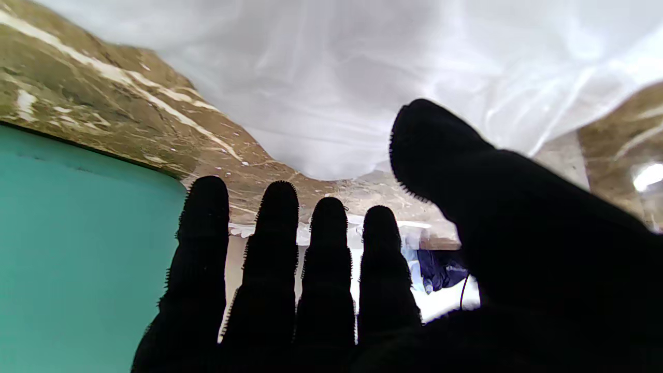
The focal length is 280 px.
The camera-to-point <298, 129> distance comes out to fifteen centimetres.
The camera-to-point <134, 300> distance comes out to eighteen centimetres.
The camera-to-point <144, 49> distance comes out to ten centimetres.
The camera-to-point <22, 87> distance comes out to thirteen centimetres.
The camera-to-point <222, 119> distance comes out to fifteen centimetres.
